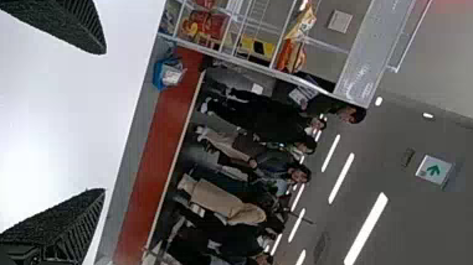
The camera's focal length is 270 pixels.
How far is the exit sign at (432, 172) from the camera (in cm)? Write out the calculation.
True size ~ 24.0 cm
Opposite edges: (429, 181), (438, 158)
Apparent size = sqrt((438 - 429)**2 + (181 - 158)**2) = 25 px
Depth = focal length * true size / apparent size = 270 * 24.0 / 25 = 259.2 cm
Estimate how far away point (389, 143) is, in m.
4.331
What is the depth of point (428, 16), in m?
1.698
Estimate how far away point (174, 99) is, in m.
2.785
